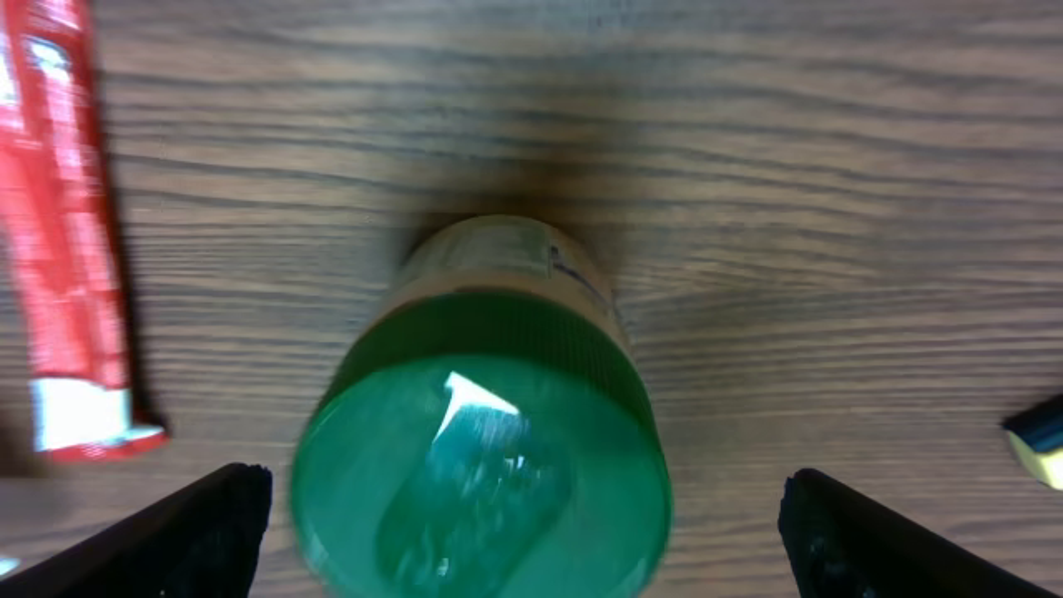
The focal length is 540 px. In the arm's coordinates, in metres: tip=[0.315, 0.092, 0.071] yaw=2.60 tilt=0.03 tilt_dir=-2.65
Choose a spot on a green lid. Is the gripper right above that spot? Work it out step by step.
Green lid: at (482, 489)
Spot straight below the gripper: (525, 494)
Error right in the image ≈ -0.006 m
Error up in the image ≈ 0.007 m
Image right, in the arm's axes = (cos(yaw), sin(yaw)) = (cos(2.60), sin(2.60)) = (-0.857, 0.516)
Image up, in the arm's axes = (-sin(yaw), cos(yaw)) = (-0.516, -0.857)
Move = error right × image right + error up × image up = -0.006 × (-0.857, 0.516) + 0.007 × (-0.516, -0.857) = (0.002, -0.009) m
Target = tip + move = (0.315, 0.092) + (0.002, -0.009) = (0.317, 0.083) m
Length of the move = √(0.002² + (-0.009)²) = 0.009 m
Lined up (within 0.02 m)? 0.009 < 0.02, so yes
